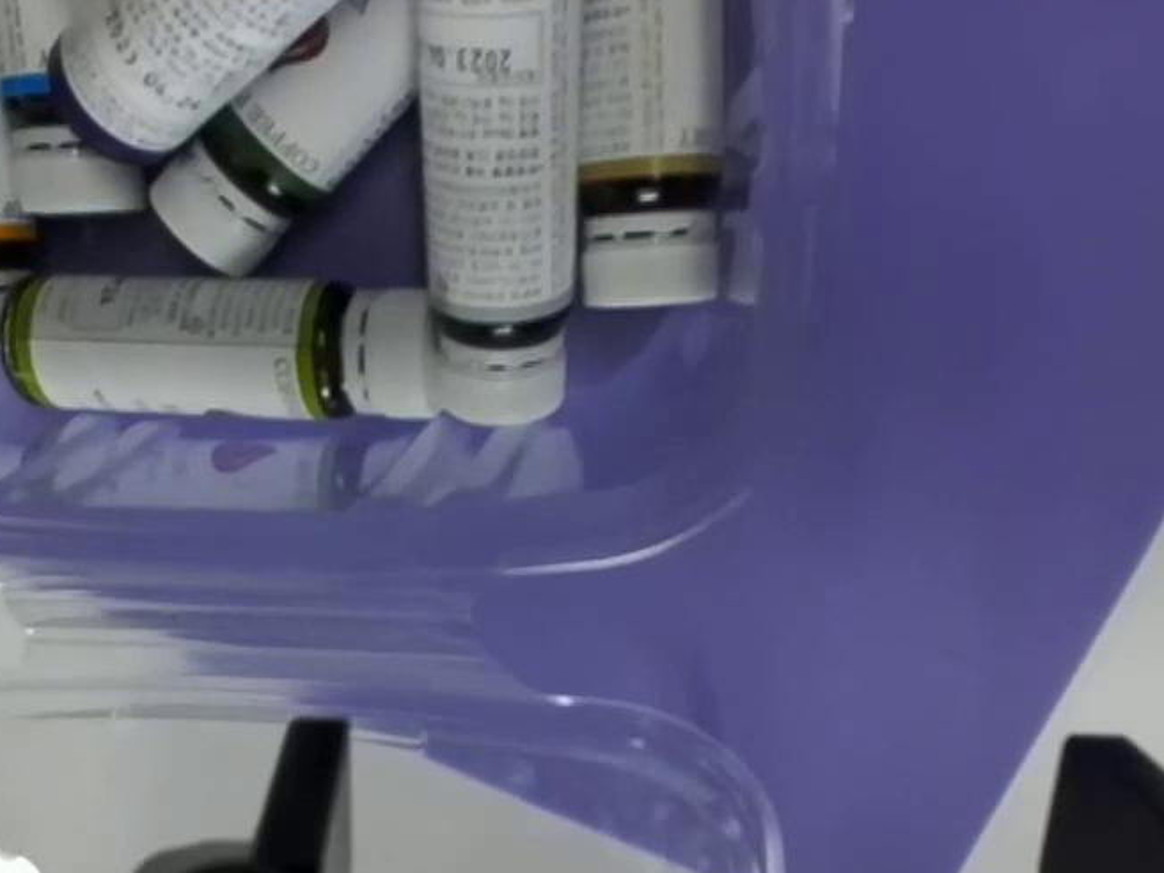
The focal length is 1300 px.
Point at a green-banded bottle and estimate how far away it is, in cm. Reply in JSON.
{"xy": [171, 345], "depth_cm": 22.5}
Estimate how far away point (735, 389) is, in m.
0.23
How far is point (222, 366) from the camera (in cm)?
22.4
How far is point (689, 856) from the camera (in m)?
0.26
